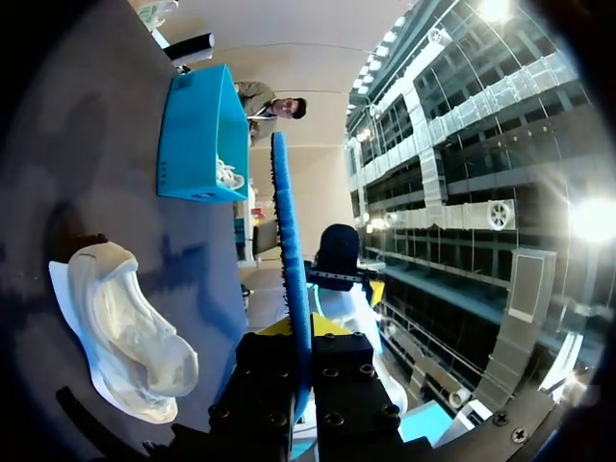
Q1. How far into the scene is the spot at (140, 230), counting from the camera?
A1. 10.7 in.

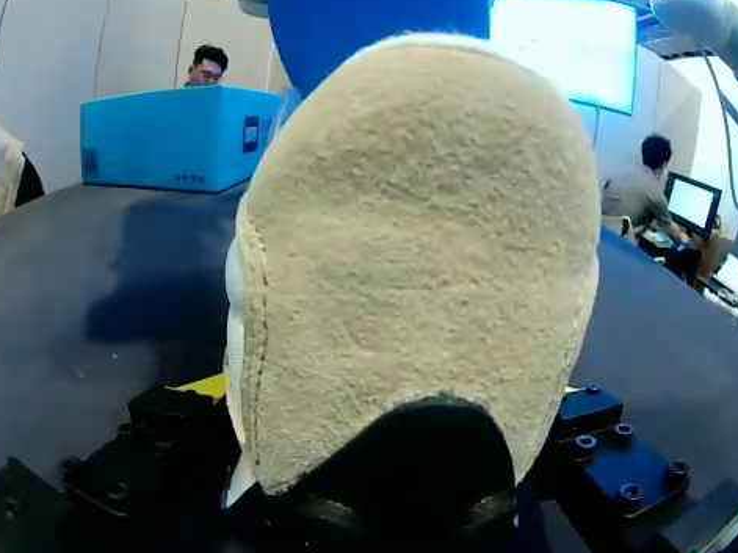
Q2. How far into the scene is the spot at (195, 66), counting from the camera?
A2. 52.0 in.

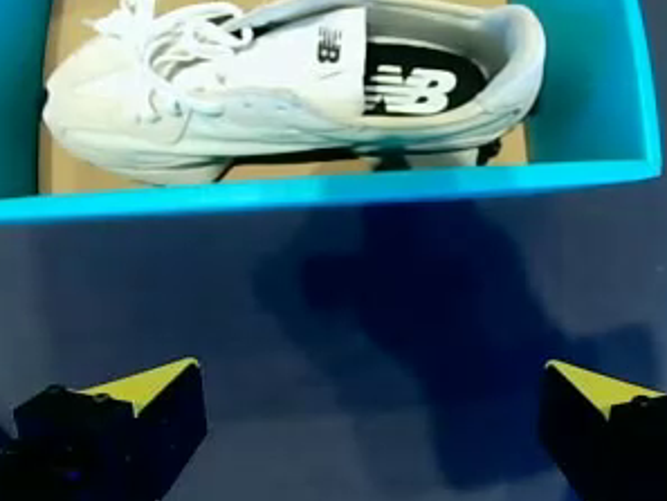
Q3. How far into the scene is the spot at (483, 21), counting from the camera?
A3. 7.9 in.

